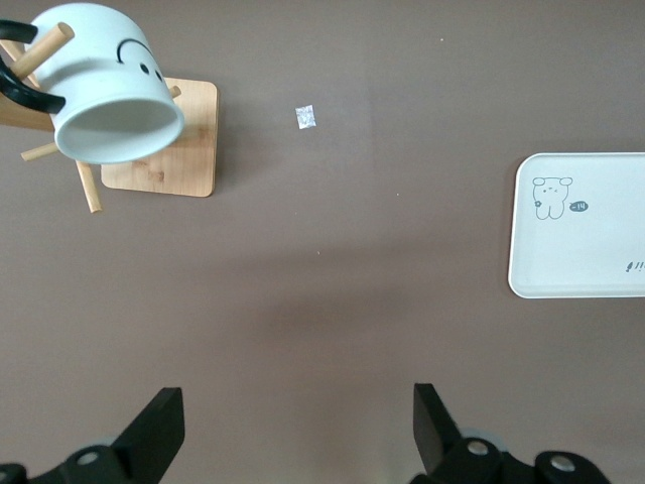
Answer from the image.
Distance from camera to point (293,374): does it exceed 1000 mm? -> no
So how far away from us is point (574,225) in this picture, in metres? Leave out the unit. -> 0.587
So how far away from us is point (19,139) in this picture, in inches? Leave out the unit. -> 22.2
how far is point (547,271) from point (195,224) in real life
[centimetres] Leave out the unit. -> 54.5
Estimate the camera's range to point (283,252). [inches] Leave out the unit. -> 23.5
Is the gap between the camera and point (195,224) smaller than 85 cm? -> yes
